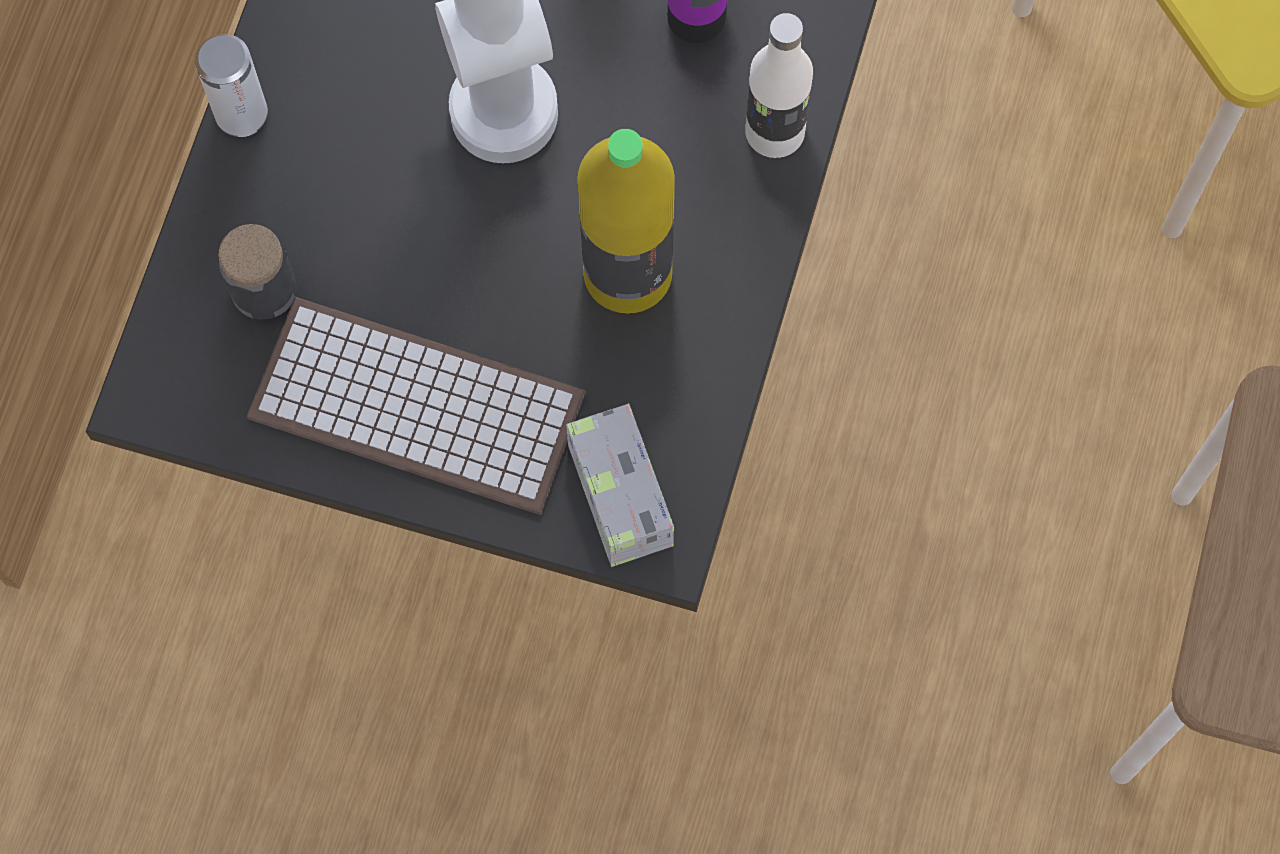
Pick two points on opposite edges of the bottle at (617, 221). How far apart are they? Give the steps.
Real size ~ 8.5 cm
Opposite edges: (580, 221), (673, 221)
Apparent size = 673 - 580 = 93 px
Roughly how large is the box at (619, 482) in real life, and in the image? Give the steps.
Real size ~ 14.0 cm
Opposite edges: (595, 414), (645, 555)
Apparent size = sqrt((645 - 595)**2 + (555 - 414)**2) = 150 px
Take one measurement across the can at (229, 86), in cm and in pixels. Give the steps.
Real size ~ 5.2 cm
Opposite edges: (206, 94), (257, 77)
Apparent size = sqrt((257 - 206)**2 + (94 - 77)**2) = 54 px
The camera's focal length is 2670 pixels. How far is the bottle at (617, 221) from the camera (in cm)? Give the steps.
Distance = focal length * real size / apparent size = 2670 * 8.5 / 93 = 244.0 cm
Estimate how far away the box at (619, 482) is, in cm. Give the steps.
Distance = focal length * real size / apparent size = 2670 * 14.0 / 150 = 249.2 cm
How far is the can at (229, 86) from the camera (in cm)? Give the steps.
Distance = focal length * real size / apparent size = 2670 * 5.2 / 54 = 257.1 cm
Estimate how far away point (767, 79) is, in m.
2.530
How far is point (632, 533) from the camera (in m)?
2.485
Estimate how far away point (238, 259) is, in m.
2.535
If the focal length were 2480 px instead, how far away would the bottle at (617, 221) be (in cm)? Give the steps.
Distance = focal length * real size / apparent size = 2480 * 8.5 / 93 = 226.7 cm
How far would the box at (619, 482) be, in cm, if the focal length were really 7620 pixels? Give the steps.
Distance = focal length * real size / apparent size = 7620 * 14.0 / 150 = 711.2 cm
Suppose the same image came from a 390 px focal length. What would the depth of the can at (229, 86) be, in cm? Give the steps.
Distance = focal length * real size / apparent size = 390 * 5.2 / 54 = 37.6 cm
